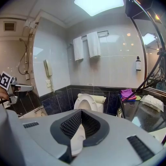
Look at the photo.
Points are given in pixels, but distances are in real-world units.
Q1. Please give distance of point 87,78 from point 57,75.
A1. 46.0cm

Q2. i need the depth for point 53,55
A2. 58.8cm

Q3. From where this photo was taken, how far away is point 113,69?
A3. 54.7cm

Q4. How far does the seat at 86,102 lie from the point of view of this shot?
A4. 59.0cm

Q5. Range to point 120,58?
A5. 47.8cm

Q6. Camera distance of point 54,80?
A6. 64.2cm

